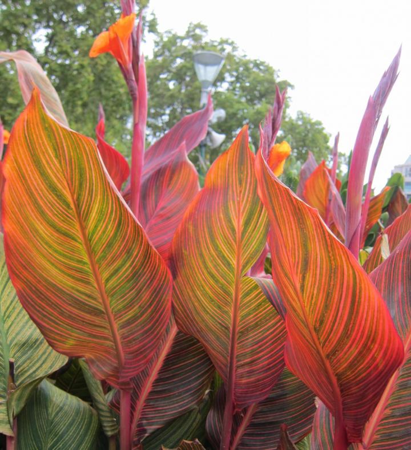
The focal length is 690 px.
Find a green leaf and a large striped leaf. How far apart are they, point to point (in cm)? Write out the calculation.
Green leaf: at (56, 421), depth ≈ 113.4 cm
Large striped leaf: at (226, 283), depth ≈ 104.8 cm
Difference across the image ≈ 36.3 cm
Depth difference = 113.4 − 104.8 = 8.6 cm
Total distance = √(difference across the image² + depth difference²) = √(36.3² + 8.6²) = 37.3 cm
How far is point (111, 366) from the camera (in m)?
1.05
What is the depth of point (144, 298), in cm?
102.3
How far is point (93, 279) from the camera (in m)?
1.00
